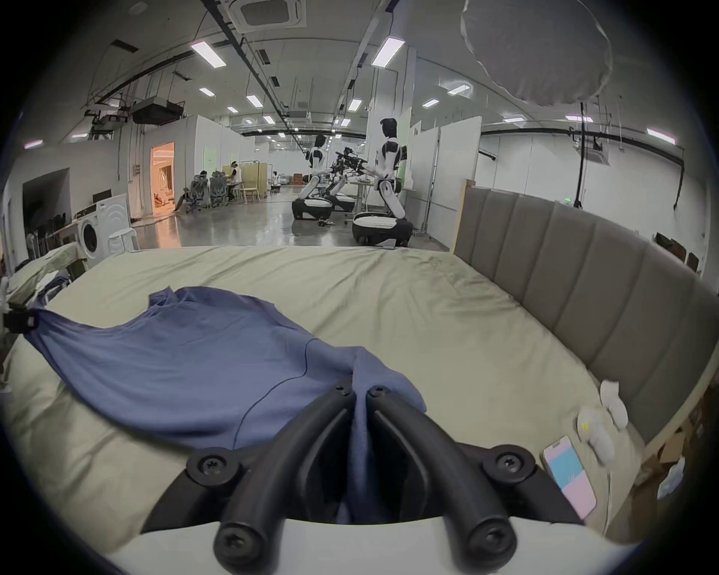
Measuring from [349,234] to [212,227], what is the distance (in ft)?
8.512

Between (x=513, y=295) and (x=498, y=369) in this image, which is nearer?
(x=498, y=369)

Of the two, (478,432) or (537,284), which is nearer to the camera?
(478,432)

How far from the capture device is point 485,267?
2.480 ft

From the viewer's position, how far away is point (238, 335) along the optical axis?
0.302m

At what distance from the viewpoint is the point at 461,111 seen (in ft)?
20.843

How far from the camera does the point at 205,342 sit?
270 mm

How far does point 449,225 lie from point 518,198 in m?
2.198

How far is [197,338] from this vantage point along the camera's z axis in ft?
0.898

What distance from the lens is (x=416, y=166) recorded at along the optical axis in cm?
337.8

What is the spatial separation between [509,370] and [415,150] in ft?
13.490

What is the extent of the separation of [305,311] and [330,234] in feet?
8.688

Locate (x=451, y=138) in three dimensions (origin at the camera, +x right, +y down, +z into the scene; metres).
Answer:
(1.265, -2.039, 2.274)

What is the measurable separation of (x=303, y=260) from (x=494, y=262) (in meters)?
0.711

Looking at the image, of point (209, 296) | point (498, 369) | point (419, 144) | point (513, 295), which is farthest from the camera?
point (419, 144)

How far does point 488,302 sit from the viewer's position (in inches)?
22.45

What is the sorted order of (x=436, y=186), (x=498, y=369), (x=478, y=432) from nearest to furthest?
(x=478, y=432) → (x=498, y=369) → (x=436, y=186)

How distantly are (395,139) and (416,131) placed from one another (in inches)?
77.21

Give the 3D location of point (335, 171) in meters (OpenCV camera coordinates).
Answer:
(-0.415, -2.028, 3.346)

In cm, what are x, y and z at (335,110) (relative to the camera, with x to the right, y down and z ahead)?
(-92.4, -687.3, 635.4)

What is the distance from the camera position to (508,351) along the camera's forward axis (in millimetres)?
382

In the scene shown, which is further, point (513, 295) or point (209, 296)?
point (513, 295)

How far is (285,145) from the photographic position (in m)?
6.513
